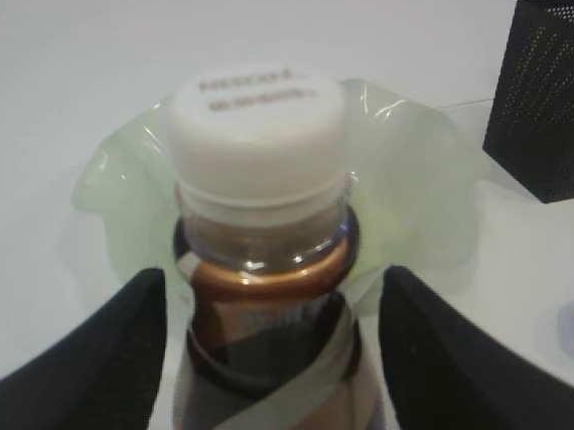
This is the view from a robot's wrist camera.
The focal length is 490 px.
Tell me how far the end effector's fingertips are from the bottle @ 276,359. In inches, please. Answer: 1.0 in
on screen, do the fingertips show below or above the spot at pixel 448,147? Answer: below
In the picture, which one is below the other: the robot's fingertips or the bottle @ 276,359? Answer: the bottle @ 276,359
